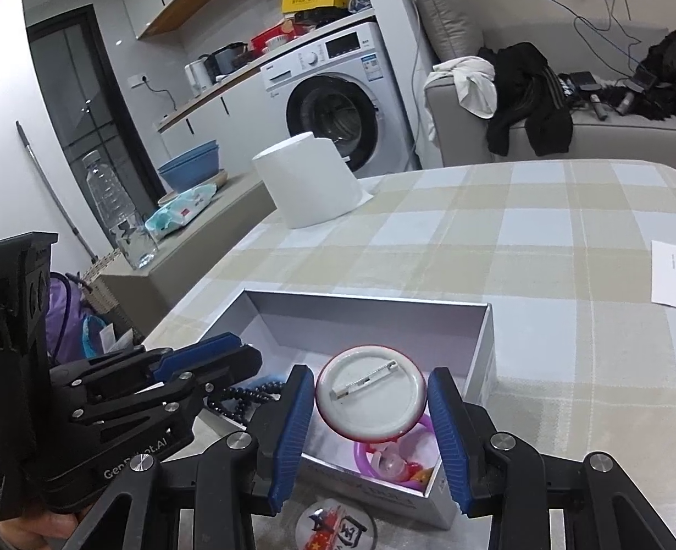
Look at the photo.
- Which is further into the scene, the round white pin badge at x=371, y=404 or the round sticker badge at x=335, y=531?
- the round sticker badge
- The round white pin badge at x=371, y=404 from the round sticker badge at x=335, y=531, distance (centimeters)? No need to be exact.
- approx. 9 centimetres
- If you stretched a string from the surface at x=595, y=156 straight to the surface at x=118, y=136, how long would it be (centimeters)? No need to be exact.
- approx. 259 centimetres
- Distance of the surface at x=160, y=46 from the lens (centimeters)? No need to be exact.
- approx. 189 centimetres
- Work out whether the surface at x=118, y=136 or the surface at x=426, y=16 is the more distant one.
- the surface at x=118, y=136
